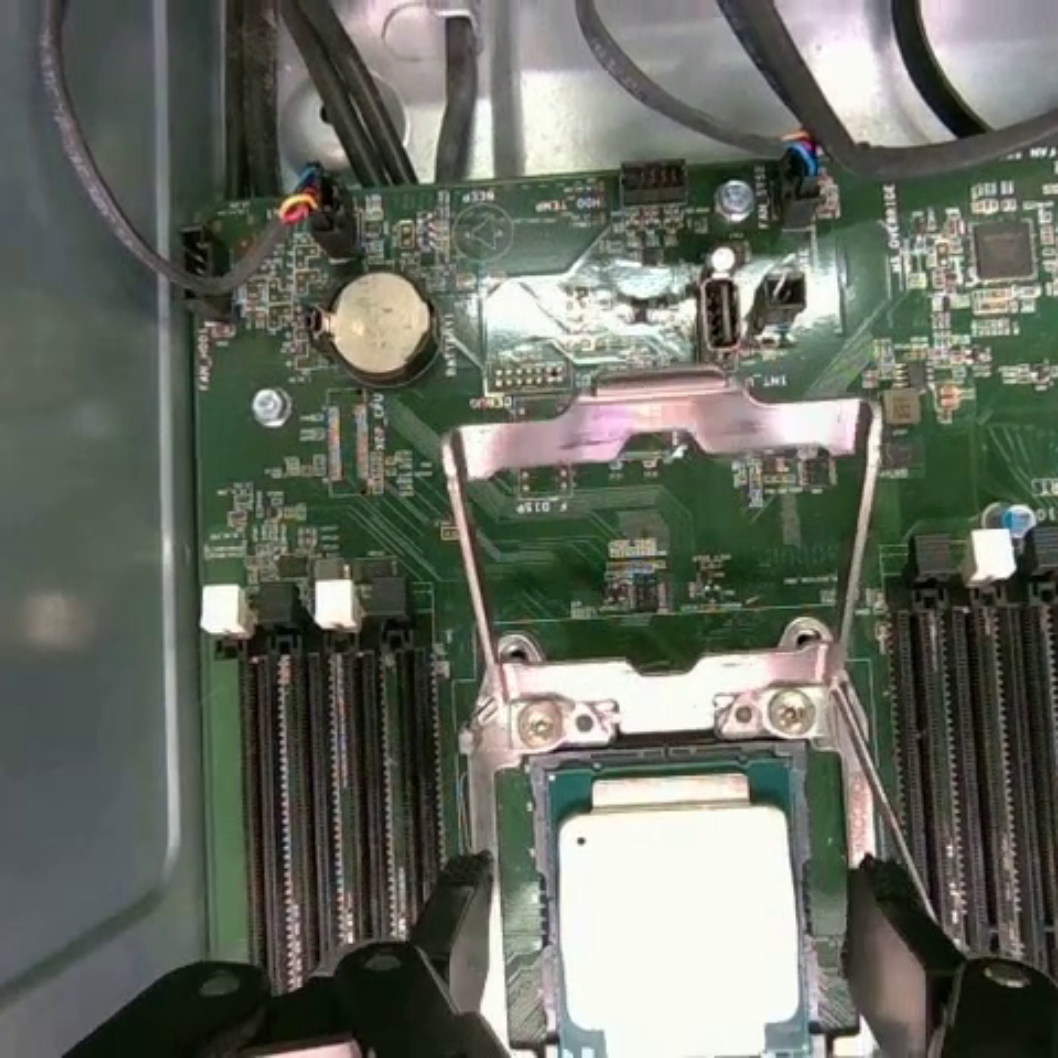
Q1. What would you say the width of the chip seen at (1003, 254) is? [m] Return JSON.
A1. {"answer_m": 0.011}

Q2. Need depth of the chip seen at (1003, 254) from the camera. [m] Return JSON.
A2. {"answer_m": 0.169}

